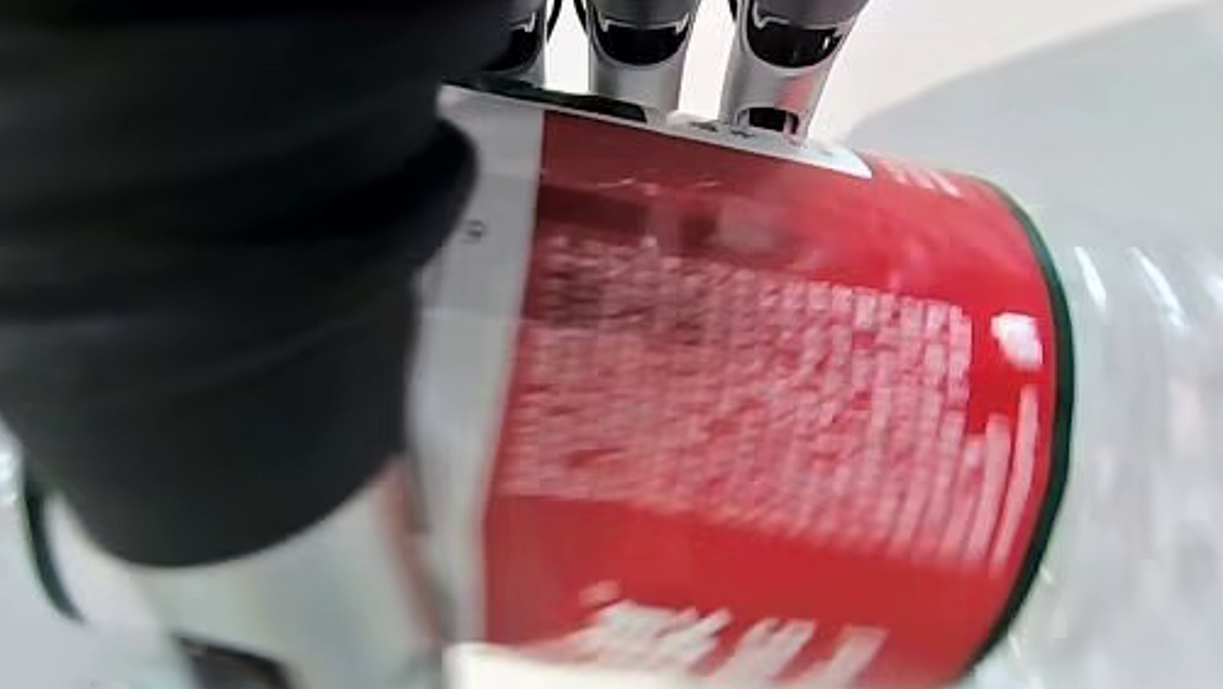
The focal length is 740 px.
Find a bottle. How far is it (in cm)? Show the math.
Position in the image: (789, 416)
Opposite edges: (706, 123), (744, 682)
Size in pixels = sqrt((744 - 706)**2 + (682 - 123)**2) = 560 px
Physical size ~ 6.7 cm
Distance from the camera = focal length * physical size / size in pixels = 740 * 6.7 / 560 = 8.9 cm
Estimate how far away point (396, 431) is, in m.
0.069
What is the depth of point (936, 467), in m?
0.084
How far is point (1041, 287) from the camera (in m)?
0.091
